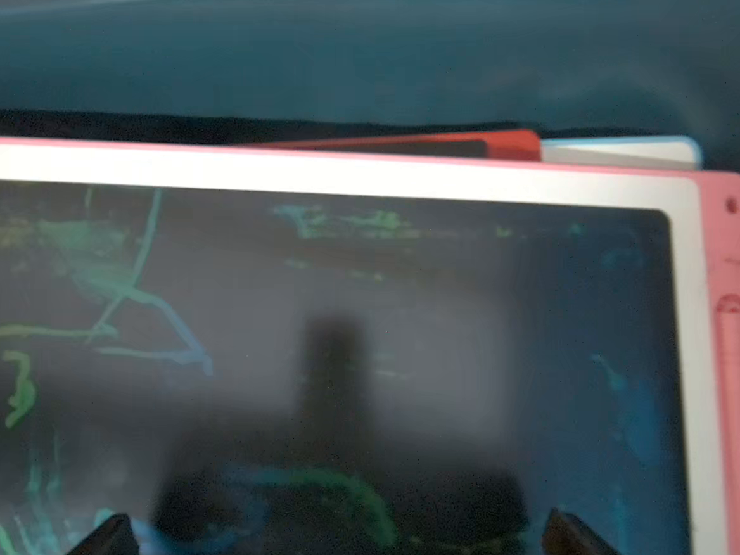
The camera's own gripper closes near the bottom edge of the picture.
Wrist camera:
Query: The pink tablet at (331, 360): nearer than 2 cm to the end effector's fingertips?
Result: no
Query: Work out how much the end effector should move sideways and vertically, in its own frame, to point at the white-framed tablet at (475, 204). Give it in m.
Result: In the gripper's own frame, pointing the fingers straight at the white-framed tablet at (475, 204) calls for a shift of 0.035 m right and 0.057 m up.
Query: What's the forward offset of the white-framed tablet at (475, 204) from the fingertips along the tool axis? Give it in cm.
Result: Around 5.0 cm forward.
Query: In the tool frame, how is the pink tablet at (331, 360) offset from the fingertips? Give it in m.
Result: The fingertips will meet the pink tablet at (331, 360) after a gripper-frame move of 0.004 m left, 0.025 m up and 0.029 m forward.
